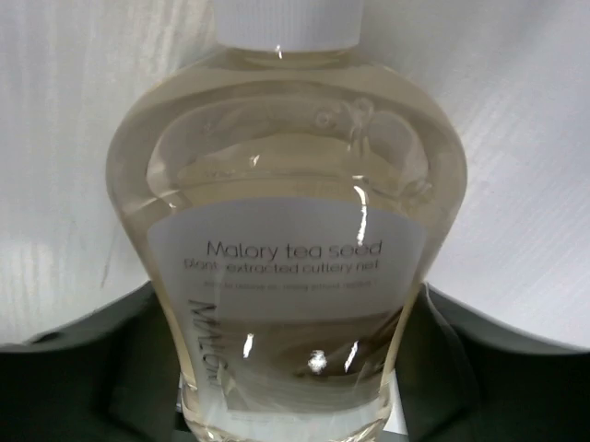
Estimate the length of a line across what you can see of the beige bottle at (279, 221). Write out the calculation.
True span ≈ 12.7 cm
Endpoints: (122, 221), (453, 221)
Span in the image = 453 − 122 = 331 px
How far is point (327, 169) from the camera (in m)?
0.09
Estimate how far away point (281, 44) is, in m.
0.10
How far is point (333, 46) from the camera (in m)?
0.10
